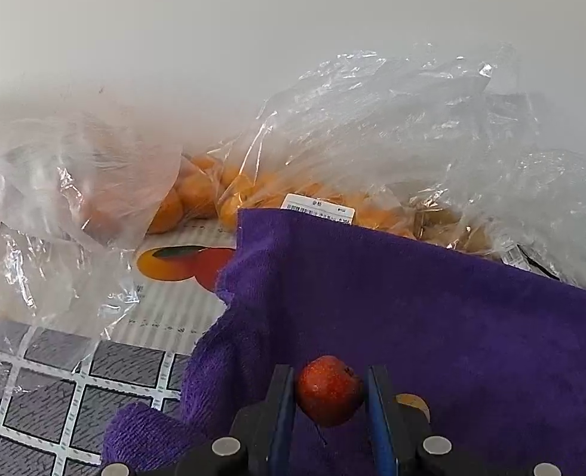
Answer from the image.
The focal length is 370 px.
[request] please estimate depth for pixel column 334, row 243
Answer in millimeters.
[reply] 247
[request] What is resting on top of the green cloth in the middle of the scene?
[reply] The cloth is purple rather than green.
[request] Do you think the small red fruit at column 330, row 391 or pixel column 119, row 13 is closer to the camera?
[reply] small red fruit at column 330, row 391
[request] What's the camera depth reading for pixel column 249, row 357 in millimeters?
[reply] 153
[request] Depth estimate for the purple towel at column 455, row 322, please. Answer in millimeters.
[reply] 230
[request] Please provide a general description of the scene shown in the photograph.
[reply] A dark gripper at the bottom of the view holds a small, round, reddish object in front of a purple cloth. Behind the cloth, clear plastic bags containing orange, rounded items rest against a pale wall. A grey surface with a light grid pattern is visible at the lower left.
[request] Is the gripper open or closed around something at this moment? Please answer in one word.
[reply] Closed
